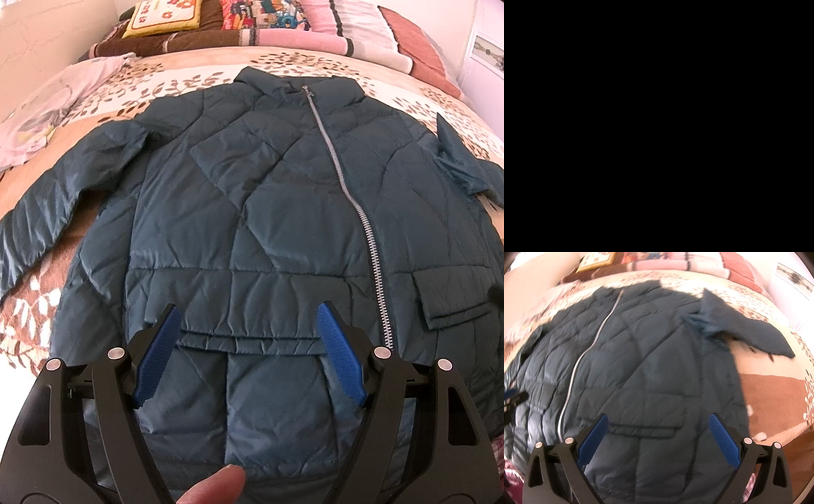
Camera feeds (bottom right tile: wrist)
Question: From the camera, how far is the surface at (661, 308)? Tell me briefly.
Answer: Maybe 287 mm.

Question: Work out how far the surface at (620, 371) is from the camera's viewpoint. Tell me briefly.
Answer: It's about 180 mm away.

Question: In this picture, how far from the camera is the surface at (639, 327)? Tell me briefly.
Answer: Around 244 mm.

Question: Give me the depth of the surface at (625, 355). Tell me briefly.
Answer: That's 197 mm.

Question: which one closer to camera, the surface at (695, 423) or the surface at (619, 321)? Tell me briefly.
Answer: The nearer one is the surface at (695, 423).

